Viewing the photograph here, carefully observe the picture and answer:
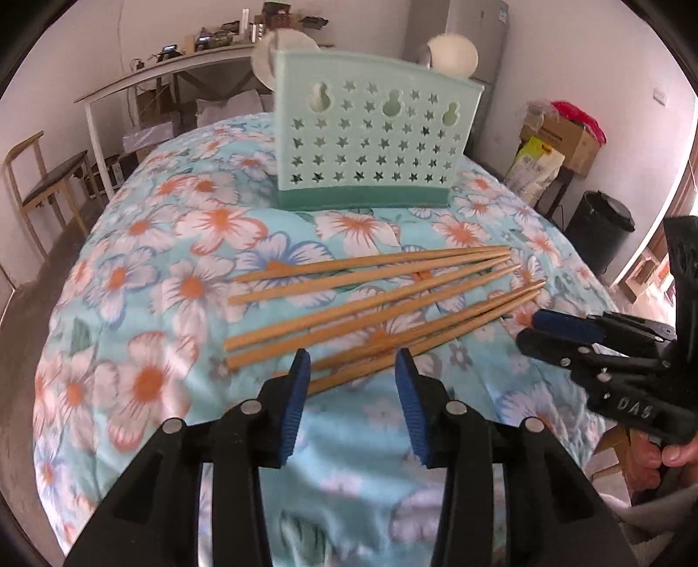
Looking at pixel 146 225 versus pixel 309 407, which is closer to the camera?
pixel 309 407

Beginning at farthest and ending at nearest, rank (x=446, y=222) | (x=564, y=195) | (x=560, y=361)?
(x=564, y=195)
(x=446, y=222)
(x=560, y=361)

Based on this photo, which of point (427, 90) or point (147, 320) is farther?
point (427, 90)

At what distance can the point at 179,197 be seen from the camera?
0.20m

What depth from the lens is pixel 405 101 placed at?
0.571 feet

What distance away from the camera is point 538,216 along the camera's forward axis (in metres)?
0.28

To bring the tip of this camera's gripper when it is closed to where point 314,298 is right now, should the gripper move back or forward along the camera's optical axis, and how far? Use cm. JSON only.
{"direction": "forward", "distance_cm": 2.9}

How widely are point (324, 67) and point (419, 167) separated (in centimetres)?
12.9

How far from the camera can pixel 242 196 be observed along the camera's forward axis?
221 mm

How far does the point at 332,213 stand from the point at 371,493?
0.20 meters

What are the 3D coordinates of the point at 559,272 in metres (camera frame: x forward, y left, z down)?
(0.219, -0.222, -0.022)

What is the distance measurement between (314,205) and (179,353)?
0.17 metres

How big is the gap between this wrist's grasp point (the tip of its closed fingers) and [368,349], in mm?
15

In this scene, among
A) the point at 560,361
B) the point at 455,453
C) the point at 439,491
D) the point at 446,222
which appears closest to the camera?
the point at 455,453

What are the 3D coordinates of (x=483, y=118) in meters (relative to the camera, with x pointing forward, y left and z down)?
(1.718, -1.144, -1.493)

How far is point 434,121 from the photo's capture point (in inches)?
7.58

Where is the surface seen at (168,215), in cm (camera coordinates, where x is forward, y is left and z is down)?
(17.9, 15.0, -6.5)

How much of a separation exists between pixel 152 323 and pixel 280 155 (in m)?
0.15

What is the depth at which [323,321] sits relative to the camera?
148 millimetres

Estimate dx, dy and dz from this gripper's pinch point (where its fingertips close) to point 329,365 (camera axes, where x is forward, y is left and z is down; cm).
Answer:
(0.1, 1.0, 0.1)

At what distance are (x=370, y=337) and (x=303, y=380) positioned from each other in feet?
0.19

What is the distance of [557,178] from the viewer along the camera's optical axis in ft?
4.03

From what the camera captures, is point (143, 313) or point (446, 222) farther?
point (446, 222)

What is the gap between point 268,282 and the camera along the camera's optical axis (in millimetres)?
162

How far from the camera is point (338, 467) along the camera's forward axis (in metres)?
0.10

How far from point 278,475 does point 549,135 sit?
183.6 cm

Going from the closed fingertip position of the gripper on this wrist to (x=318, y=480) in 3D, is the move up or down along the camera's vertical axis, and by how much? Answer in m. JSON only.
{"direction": "down", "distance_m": 0.046}
